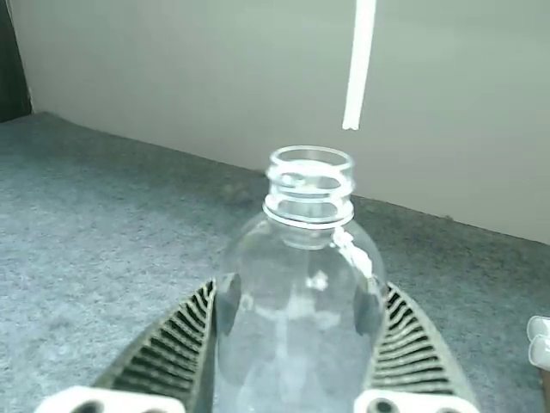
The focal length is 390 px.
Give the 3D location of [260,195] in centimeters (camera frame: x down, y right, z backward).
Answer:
(-1.4, -3.0, -48.0)

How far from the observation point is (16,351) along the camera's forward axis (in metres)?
0.257

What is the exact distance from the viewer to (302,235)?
0.097 m

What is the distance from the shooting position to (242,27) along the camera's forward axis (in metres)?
0.465

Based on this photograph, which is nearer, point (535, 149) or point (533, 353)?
point (533, 353)

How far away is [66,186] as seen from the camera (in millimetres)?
466

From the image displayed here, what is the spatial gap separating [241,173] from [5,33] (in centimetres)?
43.1

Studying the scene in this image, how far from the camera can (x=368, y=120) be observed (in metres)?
0.454

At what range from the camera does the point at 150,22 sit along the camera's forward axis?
20.14 inches

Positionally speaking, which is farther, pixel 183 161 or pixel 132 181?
pixel 183 161

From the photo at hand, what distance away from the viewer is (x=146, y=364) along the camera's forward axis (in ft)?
0.282

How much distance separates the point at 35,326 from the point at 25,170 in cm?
29.5

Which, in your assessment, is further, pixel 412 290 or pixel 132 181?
pixel 132 181

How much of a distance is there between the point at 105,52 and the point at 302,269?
587mm

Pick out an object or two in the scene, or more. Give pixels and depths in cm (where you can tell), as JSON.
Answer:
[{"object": "open bottle", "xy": [301, 259], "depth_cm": 9.7}, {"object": "dip tube", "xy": [360, 60]}]

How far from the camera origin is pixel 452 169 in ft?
1.435

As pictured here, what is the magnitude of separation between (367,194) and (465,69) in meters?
0.177

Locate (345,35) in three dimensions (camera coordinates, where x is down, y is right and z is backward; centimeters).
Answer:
(-18.7, 6.5, -42.4)
